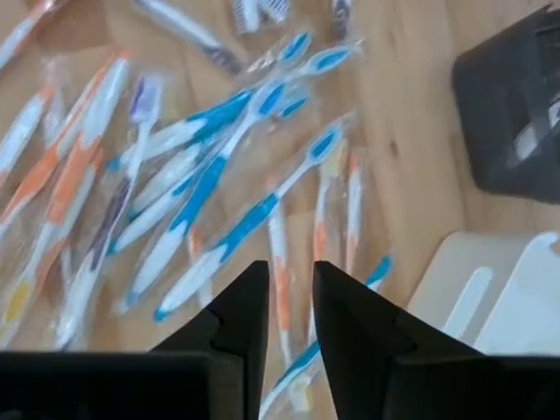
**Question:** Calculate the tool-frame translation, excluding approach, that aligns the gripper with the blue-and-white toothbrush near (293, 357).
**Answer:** Right by 0.7 in; down by 6.1 in.

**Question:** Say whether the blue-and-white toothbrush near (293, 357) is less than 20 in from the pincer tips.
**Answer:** Yes.

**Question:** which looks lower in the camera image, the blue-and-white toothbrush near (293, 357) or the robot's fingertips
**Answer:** The blue-and-white toothbrush near (293, 357).

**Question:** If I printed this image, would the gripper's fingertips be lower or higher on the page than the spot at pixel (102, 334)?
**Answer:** Higher.

